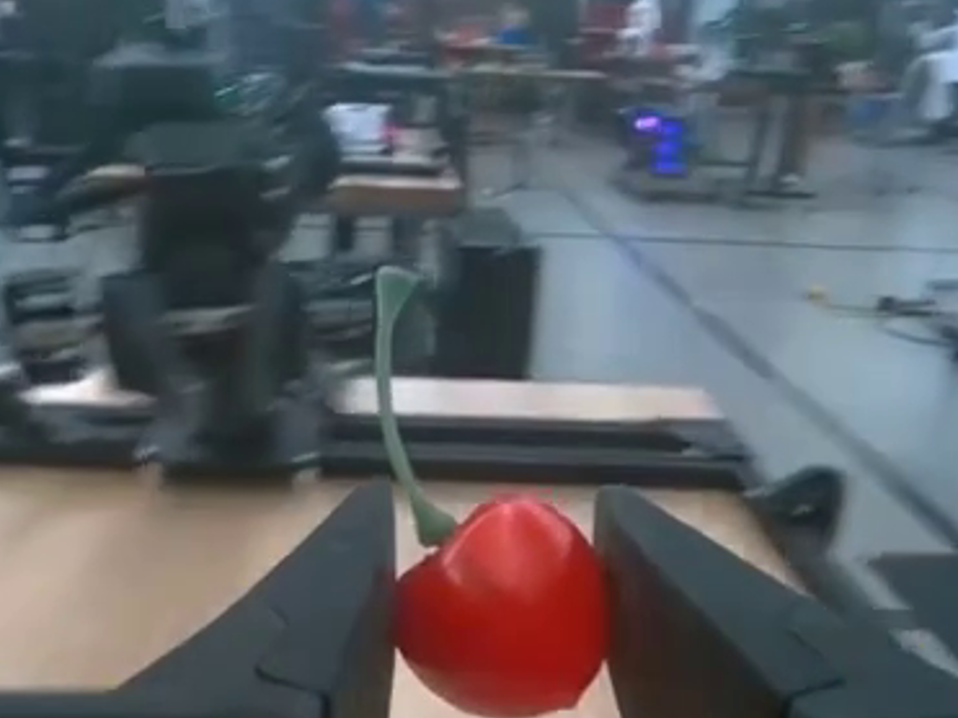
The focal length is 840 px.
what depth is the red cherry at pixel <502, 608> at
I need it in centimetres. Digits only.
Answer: 9.4
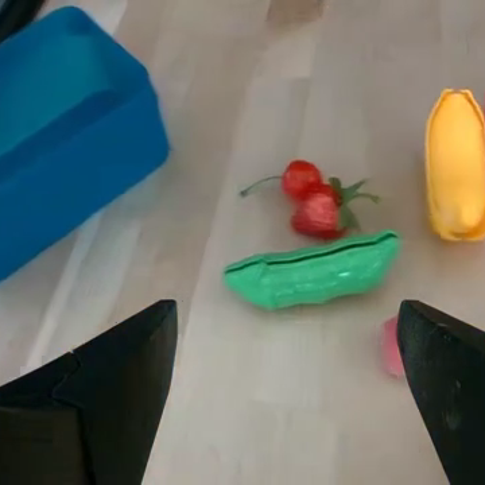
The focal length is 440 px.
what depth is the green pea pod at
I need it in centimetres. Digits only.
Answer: 22.3
